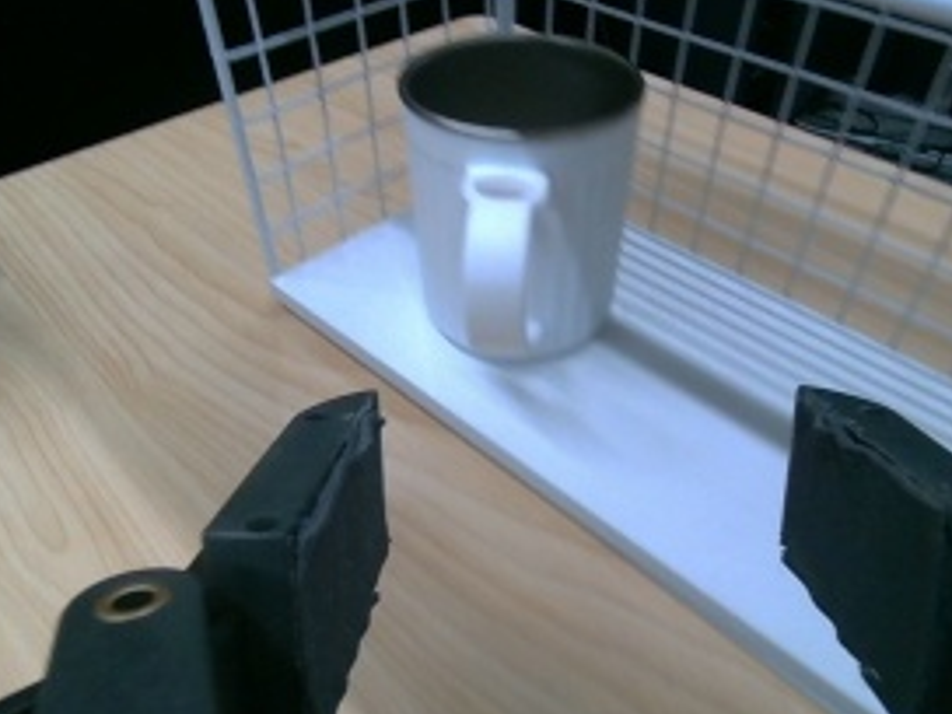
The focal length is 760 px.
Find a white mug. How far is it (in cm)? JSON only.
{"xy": [523, 99], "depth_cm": 28.6}
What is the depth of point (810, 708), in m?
0.230
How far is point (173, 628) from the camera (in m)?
0.060
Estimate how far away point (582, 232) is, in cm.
27.1
